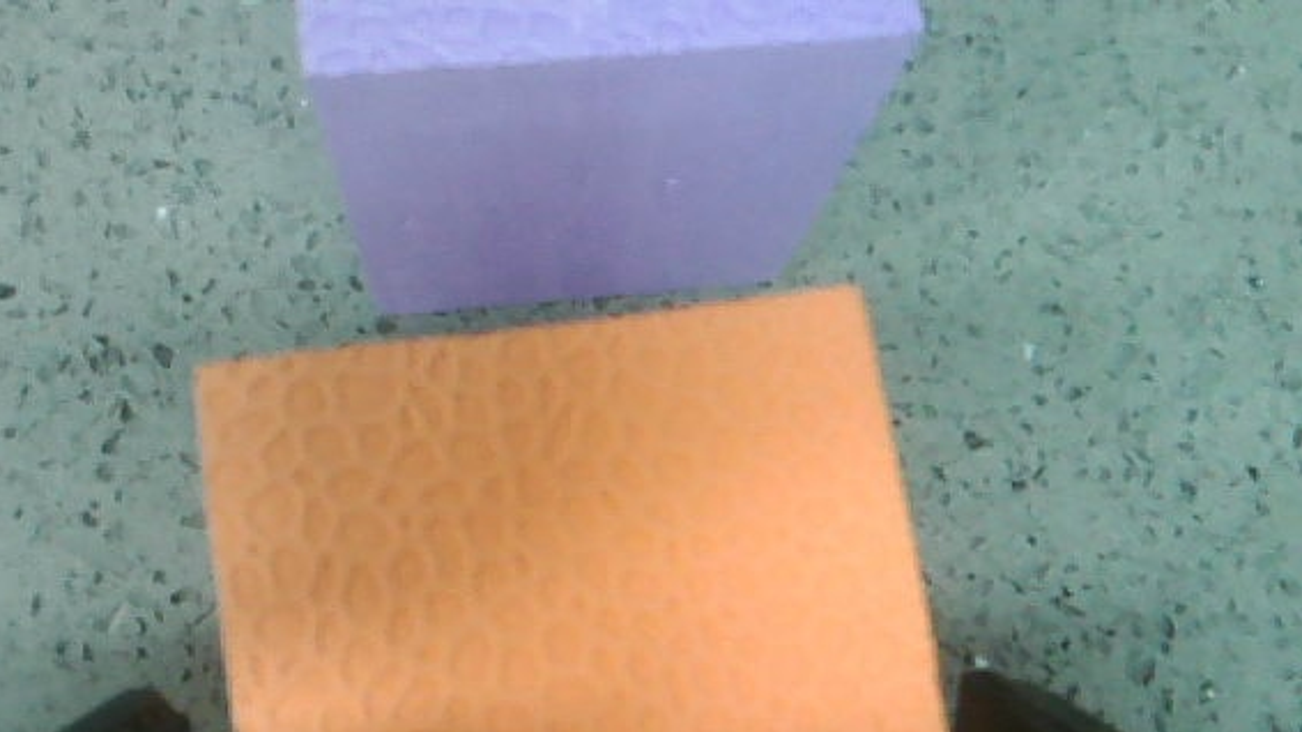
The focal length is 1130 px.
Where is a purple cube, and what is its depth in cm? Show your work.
Pixel: (537, 150)
Edges: (334, 156), (847, 156)
Apparent span = 847 - 334 = 513 px
Actual span ≈ 5.9 cm
Distance = focal length · actual span / apparent span = 1130 · 5.9 / 513 = 13.0 cm
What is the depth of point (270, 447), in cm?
10.1
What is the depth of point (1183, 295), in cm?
18.0
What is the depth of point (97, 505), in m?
0.16
